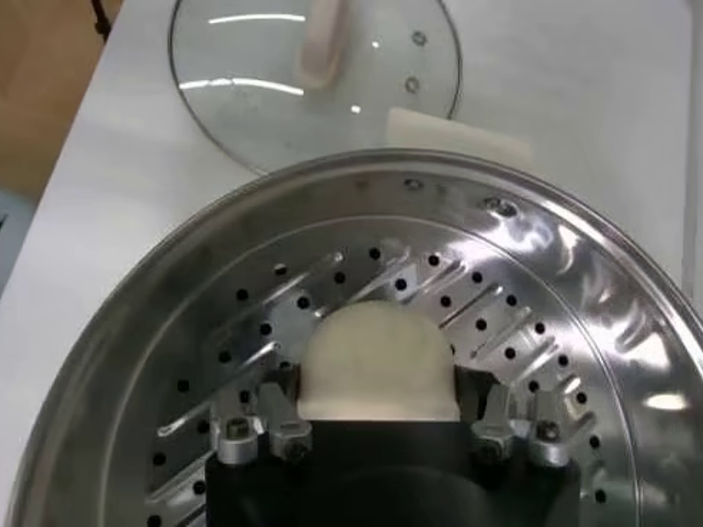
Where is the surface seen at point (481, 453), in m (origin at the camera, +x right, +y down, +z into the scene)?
(0.042, 0.061, 0.151)

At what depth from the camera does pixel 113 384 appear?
0.653 feet

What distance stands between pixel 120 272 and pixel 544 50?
1.606ft

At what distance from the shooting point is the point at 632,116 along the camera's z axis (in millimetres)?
529

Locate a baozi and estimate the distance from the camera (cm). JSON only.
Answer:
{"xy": [374, 361], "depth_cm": 21.9}

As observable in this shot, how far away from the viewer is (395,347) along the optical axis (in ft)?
0.73

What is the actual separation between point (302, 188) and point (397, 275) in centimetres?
7.8

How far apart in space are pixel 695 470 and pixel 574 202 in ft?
0.44

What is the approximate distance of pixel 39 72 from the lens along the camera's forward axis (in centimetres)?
122.3

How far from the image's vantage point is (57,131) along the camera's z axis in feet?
3.92

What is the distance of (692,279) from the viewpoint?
1.489 feet

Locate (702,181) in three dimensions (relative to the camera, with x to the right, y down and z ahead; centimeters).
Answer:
(35.2, -8.2, 46.9)

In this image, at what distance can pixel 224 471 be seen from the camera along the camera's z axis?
139mm

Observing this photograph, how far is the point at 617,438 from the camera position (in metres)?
0.23

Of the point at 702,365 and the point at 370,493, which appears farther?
the point at 702,365

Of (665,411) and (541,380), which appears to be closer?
(665,411)

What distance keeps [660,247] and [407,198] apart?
1.270ft

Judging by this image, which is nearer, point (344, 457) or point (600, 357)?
point (344, 457)
